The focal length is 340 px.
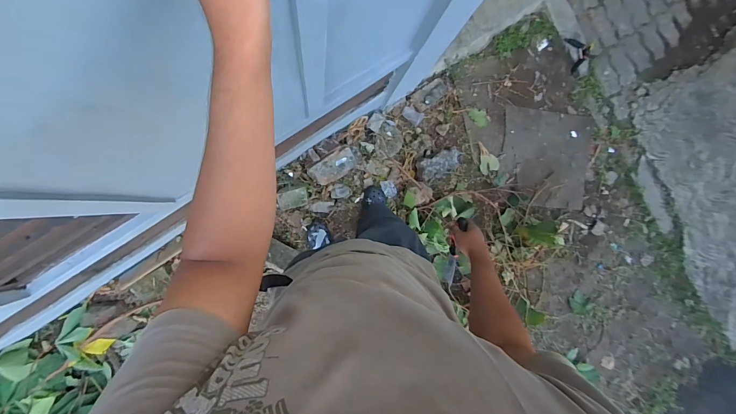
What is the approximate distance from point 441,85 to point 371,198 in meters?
0.628

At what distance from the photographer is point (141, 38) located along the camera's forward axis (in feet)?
1.136

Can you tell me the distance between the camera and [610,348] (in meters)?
1.975

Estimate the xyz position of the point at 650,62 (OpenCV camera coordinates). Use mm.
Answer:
(1499, -770, 1817)

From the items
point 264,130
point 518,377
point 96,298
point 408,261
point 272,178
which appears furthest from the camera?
point 96,298

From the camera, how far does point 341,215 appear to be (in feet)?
5.236

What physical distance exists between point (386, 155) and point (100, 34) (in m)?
1.262

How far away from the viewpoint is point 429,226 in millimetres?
1585

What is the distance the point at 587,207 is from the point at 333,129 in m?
1.507

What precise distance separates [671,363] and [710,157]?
1.263 metres

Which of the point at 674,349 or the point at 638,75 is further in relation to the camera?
the point at 674,349

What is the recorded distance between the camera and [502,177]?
1.768 metres

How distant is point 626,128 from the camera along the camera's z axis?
1865 mm

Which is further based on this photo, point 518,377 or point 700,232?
point 700,232

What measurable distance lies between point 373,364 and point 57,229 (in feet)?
2.593

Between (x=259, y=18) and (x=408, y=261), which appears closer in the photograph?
(x=259, y=18)

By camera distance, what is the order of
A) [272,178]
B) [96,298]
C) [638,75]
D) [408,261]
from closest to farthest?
[272,178]
[408,261]
[96,298]
[638,75]

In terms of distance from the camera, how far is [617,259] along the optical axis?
6.512ft

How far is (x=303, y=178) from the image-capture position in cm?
147.3

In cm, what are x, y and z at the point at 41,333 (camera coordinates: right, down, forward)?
(-130.7, 50.7, 137.0)

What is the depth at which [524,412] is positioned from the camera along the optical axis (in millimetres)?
249

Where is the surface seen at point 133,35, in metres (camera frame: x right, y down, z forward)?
(-0.232, -0.170, 0.338)

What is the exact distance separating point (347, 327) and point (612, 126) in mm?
2110
